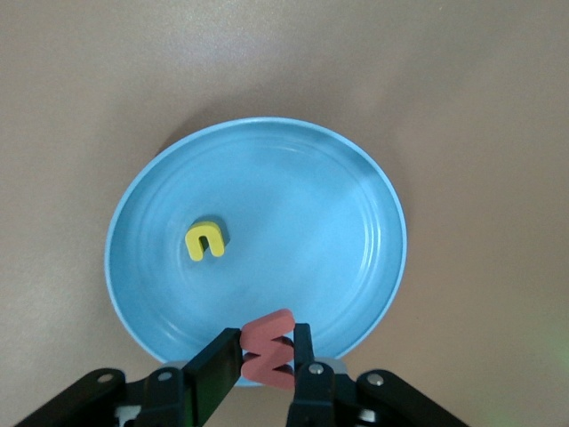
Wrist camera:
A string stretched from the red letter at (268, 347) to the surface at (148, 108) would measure 0.151 m.
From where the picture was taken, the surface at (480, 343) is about 0.323 m away.
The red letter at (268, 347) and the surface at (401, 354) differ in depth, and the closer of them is the red letter at (268, 347).
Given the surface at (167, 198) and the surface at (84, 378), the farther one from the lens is the surface at (167, 198).
